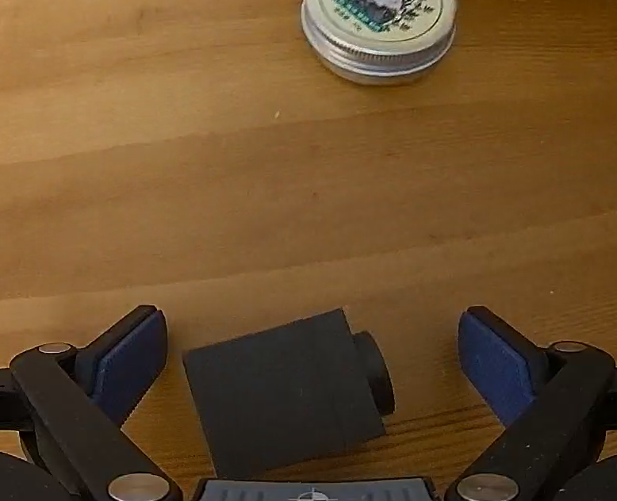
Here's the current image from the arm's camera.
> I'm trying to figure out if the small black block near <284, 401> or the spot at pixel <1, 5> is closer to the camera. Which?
Of the small black block near <284, 401> and the spot at pixel <1, 5>, nearest the camera position is the small black block near <284, 401>.
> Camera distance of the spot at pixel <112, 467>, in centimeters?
In this image, the depth of the spot at pixel <112, 467> is roughly 6.9 cm.
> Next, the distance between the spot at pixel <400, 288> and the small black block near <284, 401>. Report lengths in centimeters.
A straight line from the spot at pixel <400, 288> to the small black block near <284, 401> would be 6.0 cm long.
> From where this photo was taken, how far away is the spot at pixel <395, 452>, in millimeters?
Relative to the camera, the spot at pixel <395, 452> sits at a depth of 156 mm.
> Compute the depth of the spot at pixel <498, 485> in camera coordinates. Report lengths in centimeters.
The distance between the lens and the spot at pixel <498, 485> is 6.5 cm.
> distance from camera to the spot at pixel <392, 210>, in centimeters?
From the viewpoint of this photo, the spot at pixel <392, 210> is 18.1 cm away.
